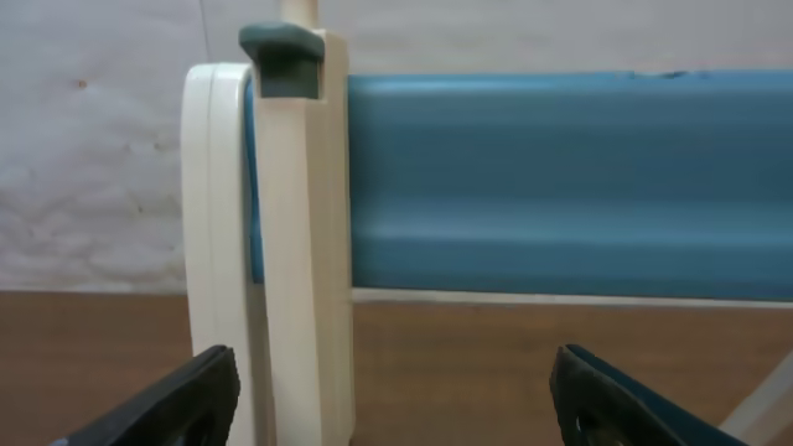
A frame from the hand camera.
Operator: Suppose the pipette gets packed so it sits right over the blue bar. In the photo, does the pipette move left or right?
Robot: right
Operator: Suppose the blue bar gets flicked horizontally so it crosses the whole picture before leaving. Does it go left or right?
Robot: left
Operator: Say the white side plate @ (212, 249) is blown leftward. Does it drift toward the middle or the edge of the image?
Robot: the edge
